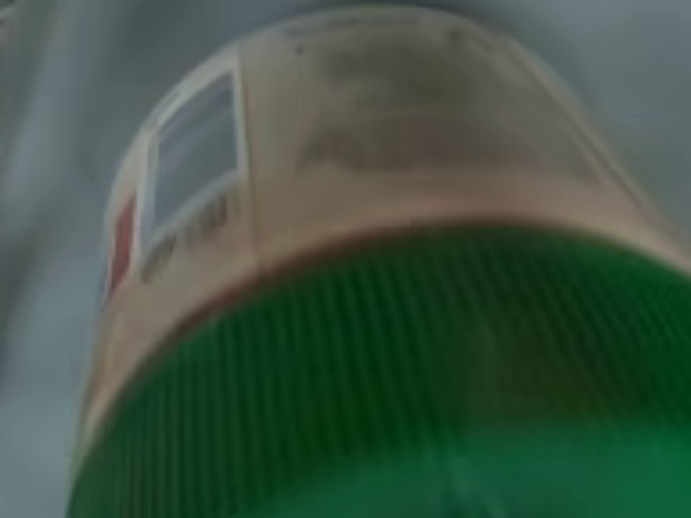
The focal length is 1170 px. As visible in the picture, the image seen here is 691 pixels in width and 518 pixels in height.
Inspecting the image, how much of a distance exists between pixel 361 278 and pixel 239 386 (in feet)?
0.039

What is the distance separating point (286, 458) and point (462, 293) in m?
0.017

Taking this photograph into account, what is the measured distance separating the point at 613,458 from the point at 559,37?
87 mm

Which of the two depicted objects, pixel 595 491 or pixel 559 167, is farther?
pixel 559 167

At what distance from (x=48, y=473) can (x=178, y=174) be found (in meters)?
0.075

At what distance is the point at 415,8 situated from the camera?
0.145 metres

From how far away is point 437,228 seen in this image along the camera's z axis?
0.295 feet

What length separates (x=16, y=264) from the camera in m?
0.157

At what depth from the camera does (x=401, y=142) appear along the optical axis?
10.4 centimetres

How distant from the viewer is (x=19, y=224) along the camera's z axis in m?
0.154

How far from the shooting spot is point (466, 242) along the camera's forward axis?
8.8 centimetres

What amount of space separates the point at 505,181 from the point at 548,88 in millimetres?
53

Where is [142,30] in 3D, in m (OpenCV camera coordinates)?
(-0.025, -0.028, 0.143)

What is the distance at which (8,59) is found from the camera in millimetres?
142

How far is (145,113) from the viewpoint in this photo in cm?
14.8

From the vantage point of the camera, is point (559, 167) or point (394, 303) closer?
point (394, 303)

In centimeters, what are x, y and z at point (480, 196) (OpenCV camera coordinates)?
(1.1, -0.5, 9.4)

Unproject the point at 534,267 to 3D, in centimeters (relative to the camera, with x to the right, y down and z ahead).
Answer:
(1.4, 0.1, 8.5)

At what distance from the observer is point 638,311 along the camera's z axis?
0.271ft
